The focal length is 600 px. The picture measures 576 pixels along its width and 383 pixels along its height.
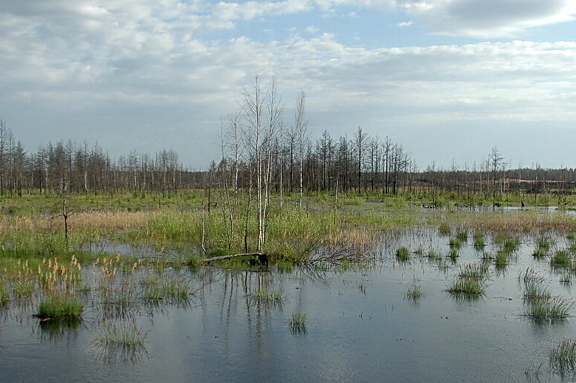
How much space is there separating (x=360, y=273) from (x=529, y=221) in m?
15.3

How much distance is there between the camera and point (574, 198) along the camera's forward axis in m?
49.1

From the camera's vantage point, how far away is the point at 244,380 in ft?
23.8

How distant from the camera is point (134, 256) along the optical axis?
1658 centimetres

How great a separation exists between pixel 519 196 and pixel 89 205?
34.5 meters

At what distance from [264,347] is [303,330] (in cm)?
112

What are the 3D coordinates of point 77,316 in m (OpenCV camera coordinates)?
(-3.54, 2.11, 10.01)

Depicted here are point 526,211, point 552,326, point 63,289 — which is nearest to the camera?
point 552,326

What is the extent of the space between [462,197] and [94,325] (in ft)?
131

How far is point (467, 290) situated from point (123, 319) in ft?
23.1

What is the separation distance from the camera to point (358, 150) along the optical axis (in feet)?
198

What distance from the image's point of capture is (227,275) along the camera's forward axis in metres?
14.7

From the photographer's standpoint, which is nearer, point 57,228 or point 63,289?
point 63,289

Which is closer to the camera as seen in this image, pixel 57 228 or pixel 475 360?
pixel 475 360

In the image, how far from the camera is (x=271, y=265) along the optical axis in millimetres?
16406

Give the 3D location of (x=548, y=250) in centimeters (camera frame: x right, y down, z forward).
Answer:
(846, 191, 1932)

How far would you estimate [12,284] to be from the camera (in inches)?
491

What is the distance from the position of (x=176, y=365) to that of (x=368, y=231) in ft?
51.9

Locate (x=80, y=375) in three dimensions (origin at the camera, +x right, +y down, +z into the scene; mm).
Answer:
(-2576, 2285, 7305)

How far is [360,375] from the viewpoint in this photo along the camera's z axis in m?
7.47

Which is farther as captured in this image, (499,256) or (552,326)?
(499,256)

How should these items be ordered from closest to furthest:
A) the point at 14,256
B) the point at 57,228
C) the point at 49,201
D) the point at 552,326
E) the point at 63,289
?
the point at 552,326, the point at 63,289, the point at 14,256, the point at 57,228, the point at 49,201

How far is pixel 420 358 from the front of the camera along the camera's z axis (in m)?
8.15
